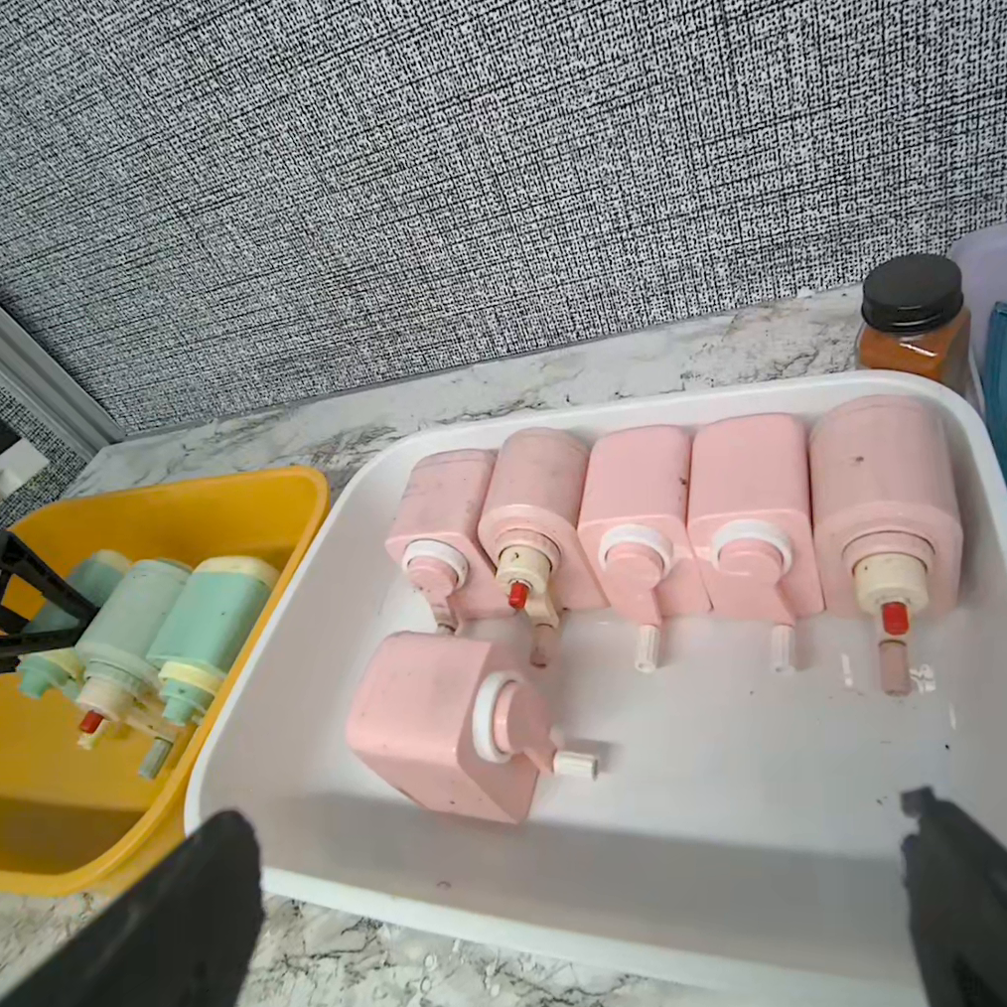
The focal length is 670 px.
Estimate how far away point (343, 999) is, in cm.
30.0
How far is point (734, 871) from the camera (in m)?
0.28
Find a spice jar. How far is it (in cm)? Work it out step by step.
Position in the image: (917, 315)
Opposite edges: (914, 254), (914, 373)
Size in pixels = 373 − 254 = 119 px
True size ≈ 5.5 cm
Depth = focal length × true size ÷ size in pixels = 670 × 5.5 ÷ 119 = 31.0 cm
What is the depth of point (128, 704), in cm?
38.6
